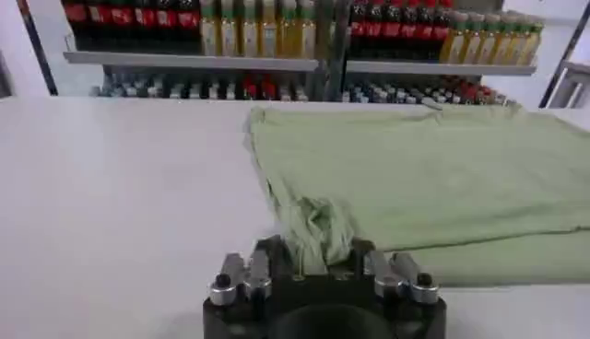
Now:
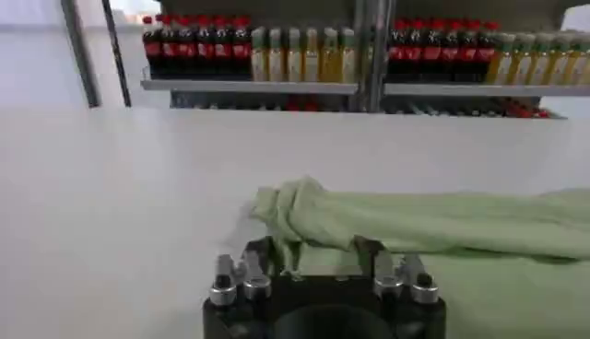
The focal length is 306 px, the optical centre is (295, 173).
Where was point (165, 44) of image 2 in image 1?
[92, 7]
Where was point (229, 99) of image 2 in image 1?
[175, 76]
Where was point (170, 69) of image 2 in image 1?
[100, 39]
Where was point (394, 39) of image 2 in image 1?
[355, 13]
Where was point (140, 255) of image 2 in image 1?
out of view
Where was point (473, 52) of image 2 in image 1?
[429, 29]
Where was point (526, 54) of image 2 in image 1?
[476, 34]
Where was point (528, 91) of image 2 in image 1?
[477, 70]
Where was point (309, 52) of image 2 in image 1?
[266, 24]
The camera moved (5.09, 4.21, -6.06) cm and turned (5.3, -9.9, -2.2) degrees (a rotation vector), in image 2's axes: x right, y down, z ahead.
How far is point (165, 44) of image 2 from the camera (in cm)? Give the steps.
Match in image 1: (92, 7)
Lens distortion: small
With the camera's turn undone = (92, 7) rotated by (-5.3, 9.9, 2.2) degrees = (172, 49)
Shift in x = 172 − 165 = 7 px, too small to triangulate
Depth ≈ 120.4 cm
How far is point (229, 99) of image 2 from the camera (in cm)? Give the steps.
Match in image 1: (175, 76)
Lens distortion: small
With the camera's turn undone = (175, 76) rotated by (-5.3, 9.9, 2.2) degrees = (238, 107)
Shift in x = 238 − 229 = 9 px, too small to triangulate
Depth ≈ 150.0 cm
